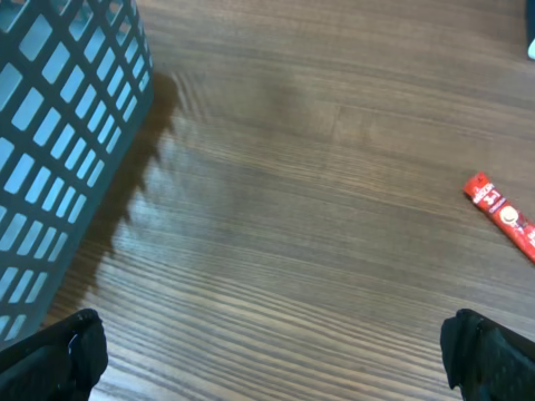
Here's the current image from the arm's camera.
fingertips to the basket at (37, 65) along approach axis - 6 inches.
the basket side relative to gripper (left/right) - Left.
wrist-cam vertical offset from the gripper's centerline to the basket - Up by 2 inches.
